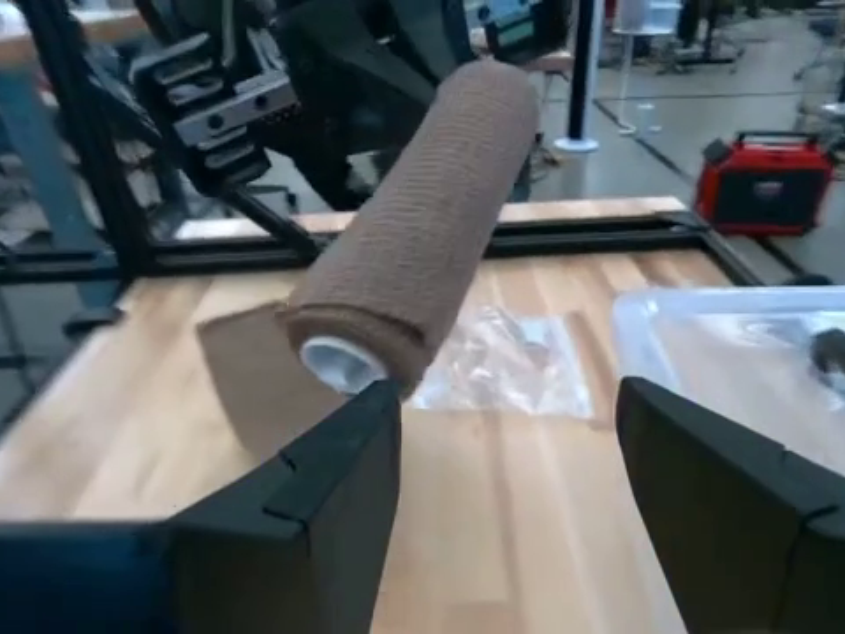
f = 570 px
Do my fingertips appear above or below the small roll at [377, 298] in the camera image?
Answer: Below.
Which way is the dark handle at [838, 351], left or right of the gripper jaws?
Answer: Right.
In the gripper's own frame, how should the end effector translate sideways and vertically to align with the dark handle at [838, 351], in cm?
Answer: Right: 16.5 centimetres / down: 5.2 centimetres.
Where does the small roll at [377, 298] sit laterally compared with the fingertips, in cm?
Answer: Left: 2.8 centimetres.
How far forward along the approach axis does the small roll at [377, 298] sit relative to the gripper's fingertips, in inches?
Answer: 0.8 inches.
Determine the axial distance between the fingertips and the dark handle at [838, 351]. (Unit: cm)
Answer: 14.1 centimetres.
